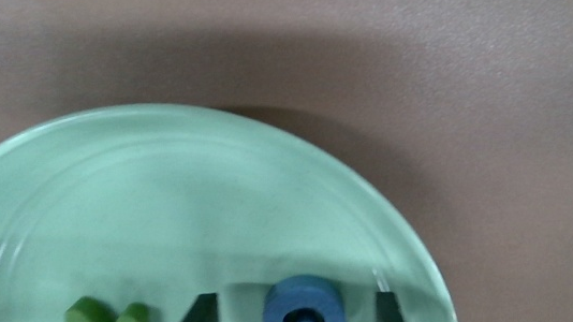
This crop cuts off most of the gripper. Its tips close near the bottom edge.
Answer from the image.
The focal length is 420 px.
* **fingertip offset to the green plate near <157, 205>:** 5 centimeters to the left, 4 centimeters up and 0 centimeters back
